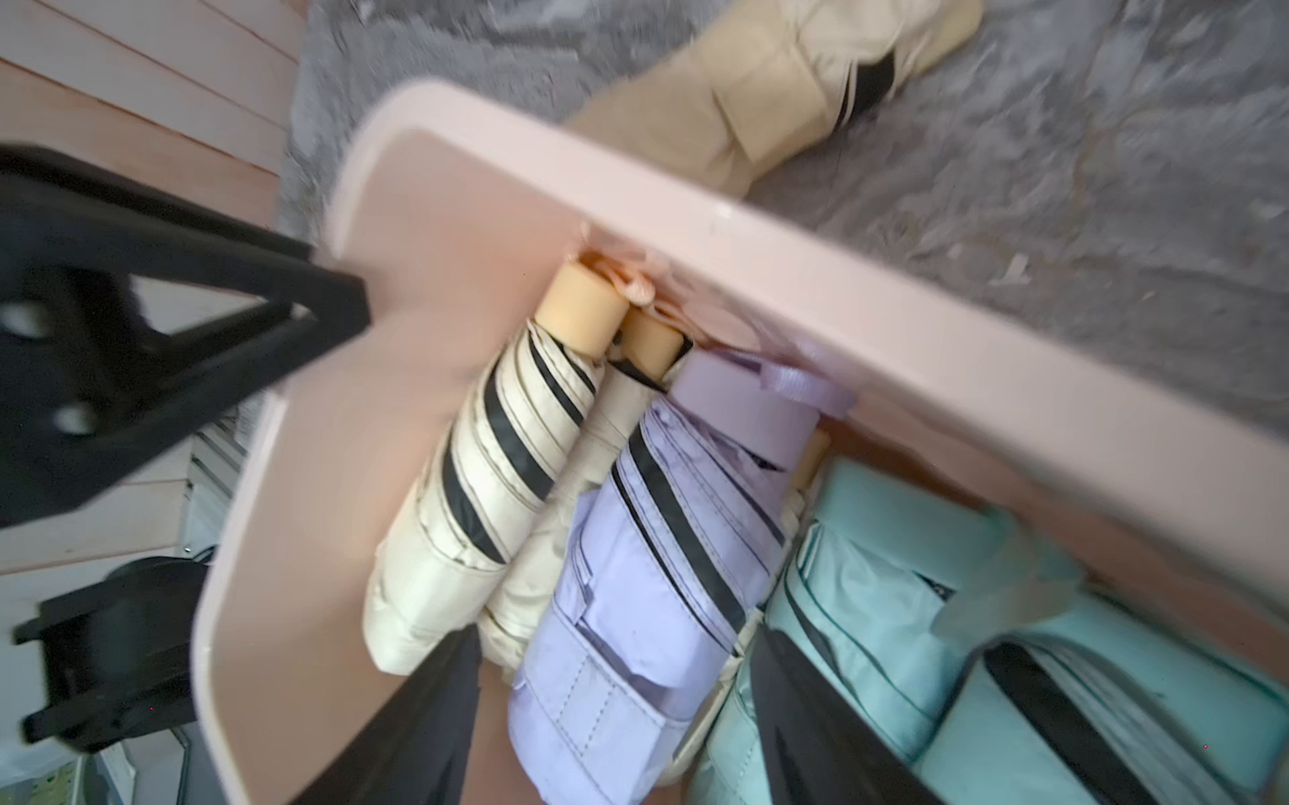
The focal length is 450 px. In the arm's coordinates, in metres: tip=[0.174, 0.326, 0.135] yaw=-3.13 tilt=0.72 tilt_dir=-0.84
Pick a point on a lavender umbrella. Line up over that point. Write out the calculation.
Lavender umbrella: at (663, 502)
Going straight down, the gripper lands at: (693, 590)
Error right in the image: about -0.010 m
Error up in the image: about 0.023 m
Image right, in the arm's axes = (cos(yaw), sin(yaw)) = (cos(-3.13), sin(-3.13)) = (-1.000, -0.012)
Image up, in the arm's axes = (-sin(yaw), cos(yaw)) = (0.012, -1.000)
Move = error right * image right + error up * image up = -0.010 * (-1.000, -0.012) + 0.023 * (0.012, -1.000) = (0.010, -0.023) m
Target = tip + move = (0.174, 0.326) + (0.010, -0.023) = (0.184, 0.303) m
Distance to move = sqrt(0.010^2 + (-0.023)^2) = 0.025 m
Lined up before the move (within 0.02 m)? 0.025 >= 0.02, so no
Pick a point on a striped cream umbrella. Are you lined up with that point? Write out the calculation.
Striped cream umbrella: at (489, 473)
Going straight down, the gripper lands at: (693, 590)
Error right in the image: about -0.065 m
Error up in the image: about 0.030 m
Image right, in the arm's axes = (cos(yaw), sin(yaw)) = (cos(-3.13), sin(-3.13)) = (-1.000, -0.012)
Image up, in the arm's axes = (-sin(yaw), cos(yaw)) = (0.012, -1.000)
Move = error right * image right + error up * image up = -0.065 * (-1.000, -0.012) + 0.030 * (0.012, -1.000) = (0.065, -0.029) m
Target = tip + move = (0.174, 0.326) + (0.065, -0.029) = (0.239, 0.297) m
Distance to move = sqrt(0.065^2 + (-0.029)^2) = 0.071 m
Lined up (within 0.02 m)? 0.071 >= 0.02, so no
